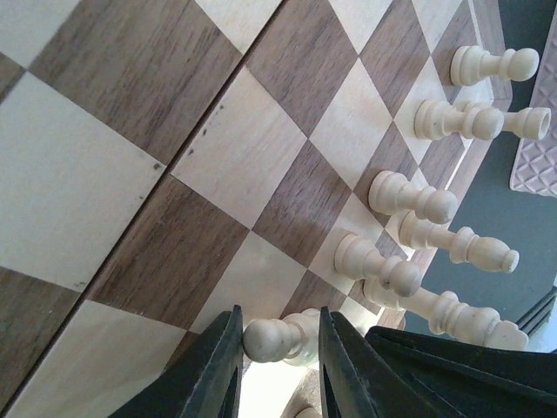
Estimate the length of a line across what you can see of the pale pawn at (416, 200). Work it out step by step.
Real size ≈ 2.9 cm
Edges: (370, 187), (456, 211)
Size in the image = √((456 − 370)² + (211 − 187)²) = 89 px
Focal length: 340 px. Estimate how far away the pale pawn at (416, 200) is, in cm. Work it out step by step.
Distance = focal length × real size / size in the image = 340 × 2.9 / 89 = 11.1 cm
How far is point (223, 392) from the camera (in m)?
0.07
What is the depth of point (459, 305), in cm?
11.6
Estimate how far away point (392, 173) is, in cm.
12.2
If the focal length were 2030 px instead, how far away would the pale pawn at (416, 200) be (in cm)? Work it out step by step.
Distance = focal length × real size / size in the image = 2030 × 2.9 / 89 = 66.1 cm
